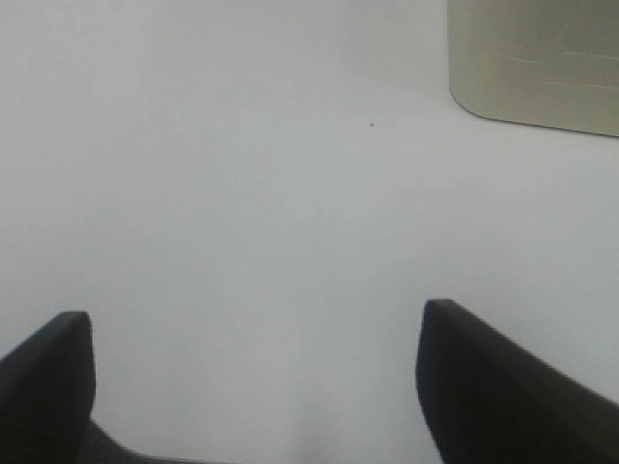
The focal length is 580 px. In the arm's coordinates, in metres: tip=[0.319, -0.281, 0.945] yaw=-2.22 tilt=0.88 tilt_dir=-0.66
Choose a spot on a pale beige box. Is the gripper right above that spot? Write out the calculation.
Pale beige box: pixel (534, 32)
Spot straight below the gripper: (235, 456)
Error right in the image ≈ 0.187 m
Error up in the image ≈ 0.238 m
Image right, in the arm's axes = (cos(yaw), sin(yaw)) = (cos(-2.22), sin(-2.22)) = (-0.605, -0.797)
Image up, in the arm's axes = (-sin(yaw), cos(yaw)) = (0.797, -0.605)
Move = error right × image right + error up × image up = 0.187 × (-0.605, -0.797) + 0.238 × (0.797, -0.605) = (0.077, -0.293) m
Target = tip + move = (0.319, -0.281) + (0.077, -0.293) = (0.396, -0.574) m
Length of the move = √(0.077² + (-0.293)²) = 0.303 m
Lined up (within 0.02 m)? 0.303 ≥ 0.02, so no
